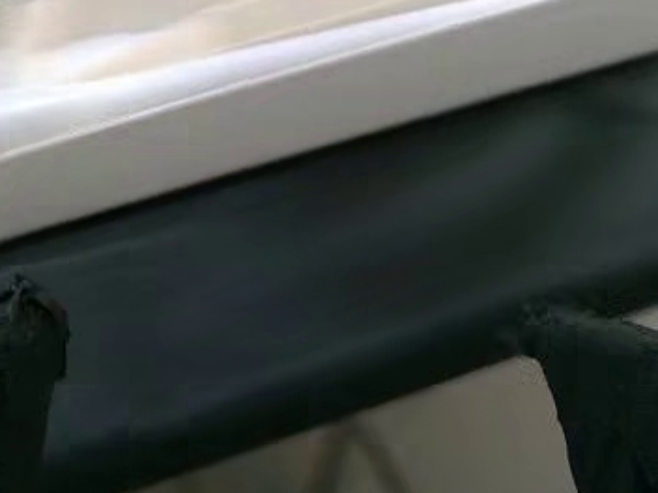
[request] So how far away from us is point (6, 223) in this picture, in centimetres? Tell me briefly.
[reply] Seen from the camera, point (6, 223) lies at a depth of 26.8 cm.
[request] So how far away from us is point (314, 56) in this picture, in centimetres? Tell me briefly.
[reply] Seen from the camera, point (314, 56) lies at a depth of 28.6 cm.
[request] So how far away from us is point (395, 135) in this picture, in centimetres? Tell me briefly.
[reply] Seen from the camera, point (395, 135) lies at a depth of 30.7 cm.
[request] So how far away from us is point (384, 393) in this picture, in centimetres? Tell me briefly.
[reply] Seen from the camera, point (384, 393) lies at a depth of 21.6 cm.
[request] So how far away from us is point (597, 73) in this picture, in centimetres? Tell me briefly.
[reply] Seen from the camera, point (597, 73) lies at a depth of 32.7 cm.
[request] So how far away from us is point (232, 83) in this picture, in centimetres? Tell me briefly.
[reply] Seen from the camera, point (232, 83) lies at a depth of 29.3 cm.
